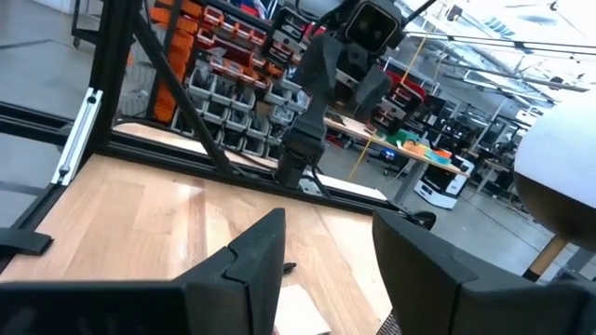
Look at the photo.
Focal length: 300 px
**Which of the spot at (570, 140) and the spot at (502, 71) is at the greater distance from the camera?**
The spot at (502, 71)

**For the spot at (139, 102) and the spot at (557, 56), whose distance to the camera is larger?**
The spot at (557, 56)

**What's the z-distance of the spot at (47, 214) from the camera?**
35 centimetres

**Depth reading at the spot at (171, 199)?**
47 centimetres

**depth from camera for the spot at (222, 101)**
199 centimetres

